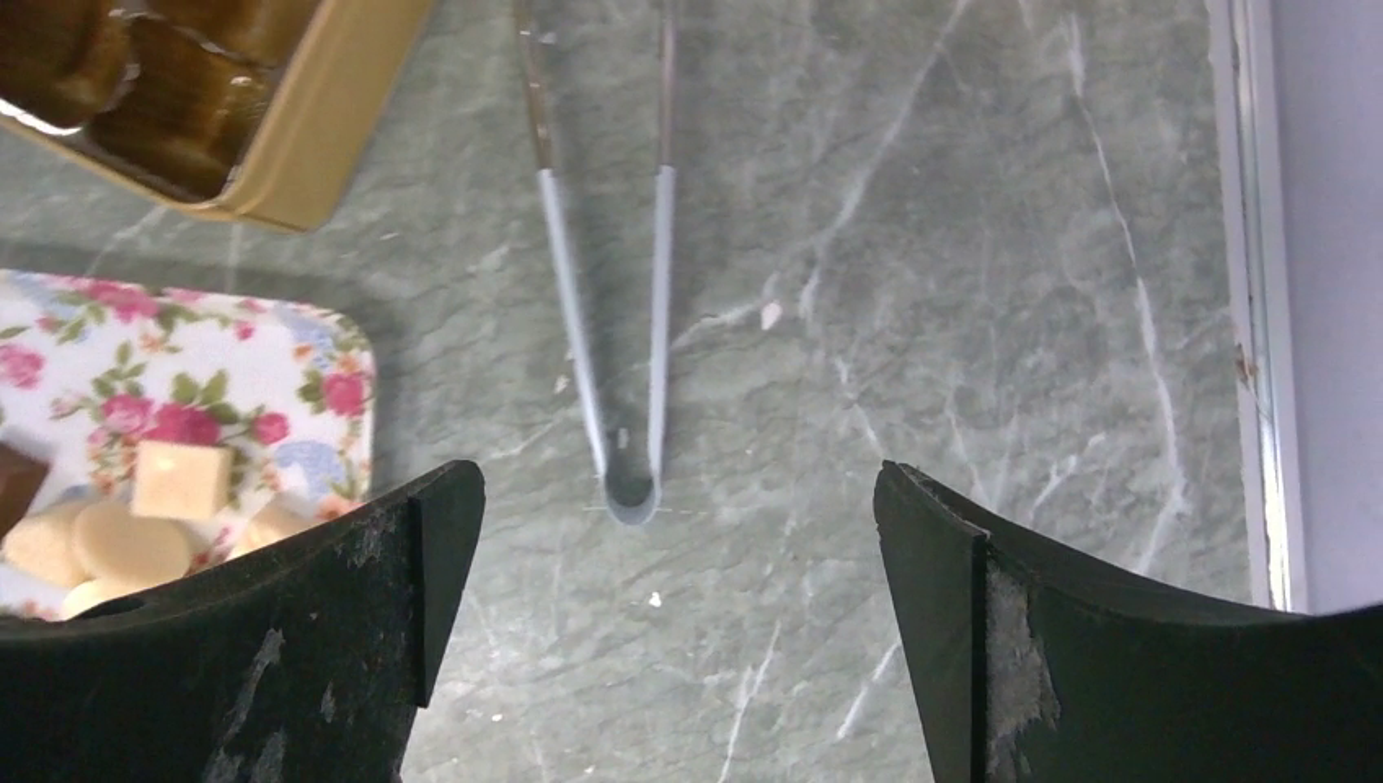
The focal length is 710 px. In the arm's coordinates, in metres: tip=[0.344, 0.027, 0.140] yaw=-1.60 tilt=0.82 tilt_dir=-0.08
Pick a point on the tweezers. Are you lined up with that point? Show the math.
Tweezers: at (631, 513)
Spot straight below the gripper: (674, 416)
Offset right in the picture ≈ -0.017 m
Offset up in the picture ≈ -0.038 m
Picture right, in the arm's axes = (cos(yaw), sin(yaw)) = (cos(-1.60), sin(-1.60)) = (-0.029, -1.000)
Picture up, in the arm's axes = (-sin(yaw), cos(yaw)) = (1.000, -0.029)
Move = offset right * picture right + offset up * picture up = -0.017 * (-0.029, -1.000) + (-0.038) * (1.000, -0.029) = (-0.038, 0.018) m
Target = tip + move = (0.344, 0.027) + (-0.038, 0.018) = (0.306, 0.045) m
Distance to move = sqrt((-0.038)^2 + 0.018^2) = 0.042 m
Lined up (within 0.02 m)? 0.042 >= 0.02, so no
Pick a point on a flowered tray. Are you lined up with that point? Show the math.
Flowered tray: at (136, 362)
Spot straight below the gripper: (674, 416)
Offset right in the picture ≈ -0.199 m
Offset up in the picture ≈ 0.022 m
Picture right, in the arm's axes = (cos(yaw), sin(yaw)) = (cos(-1.60), sin(-1.60)) = (-0.029, -1.000)
Picture up, in the arm's axes = (-sin(yaw), cos(yaw)) = (1.000, -0.029)
Move = offset right * picture right + offset up * picture up = -0.199 * (-0.029, -1.000) + 0.022 * (1.000, -0.029) = (0.028, 0.198) m
Target = tip + move = (0.344, 0.027) + (0.028, 0.198) = (0.372, 0.225) m
Distance to move = sqrt(0.028^2 + 0.198^2) = 0.200 m
Lined up (within 0.02 m)? 0.200 >= 0.02, so no
